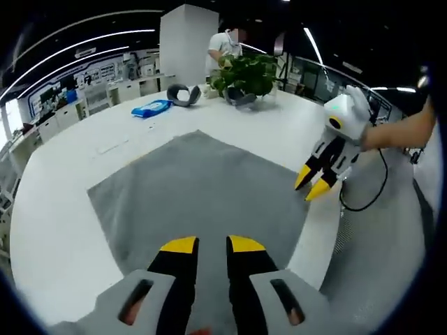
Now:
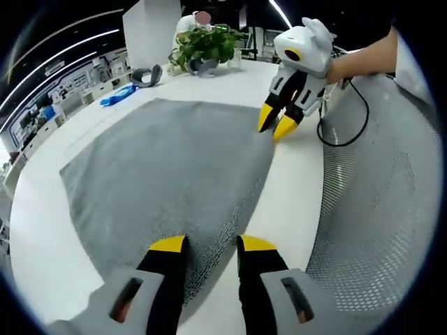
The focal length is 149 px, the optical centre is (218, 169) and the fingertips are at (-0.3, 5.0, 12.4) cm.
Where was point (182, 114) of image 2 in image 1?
[225, 159]
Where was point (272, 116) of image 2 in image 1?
[308, 176]
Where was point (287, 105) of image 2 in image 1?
[324, 168]
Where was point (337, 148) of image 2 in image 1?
[352, 212]
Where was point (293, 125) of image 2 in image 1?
[326, 188]
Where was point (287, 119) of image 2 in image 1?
[322, 182]
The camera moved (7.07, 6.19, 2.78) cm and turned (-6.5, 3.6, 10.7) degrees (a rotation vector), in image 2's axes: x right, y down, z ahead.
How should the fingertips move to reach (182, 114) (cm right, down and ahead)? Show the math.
Same point in image 1: (225, 159)
Lens distortion: too large to triangulate
Estimated depth ≈ 28.9 cm
Right of the camera ≈ -7.4 cm
Down from the camera ≈ -11.6 cm
From the fingertips = (right, down, depth) − fingertips = (-7.4, -11.6, 28.9) − (-0.3, 5.0, 12.4) = (-7.1, -16.6, 16.5) cm
Would the fingertips close on that exact spot? no
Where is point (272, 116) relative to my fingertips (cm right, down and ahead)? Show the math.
Same point in image 1: (308, 176)
Lens distortion: too large to triangulate
Estimated depth ≈ 22.0 cm
Right of the camera ≈ 8.8 cm
Down from the camera ≈ -8.8 cm
From the fingertips = (right, down, depth) − fingertips = (8.8, -8.8, 22.0) − (-0.3, 5.0, 12.4) = (9.1, -13.8, 9.6) cm
Would the fingertips close on that exact spot? no
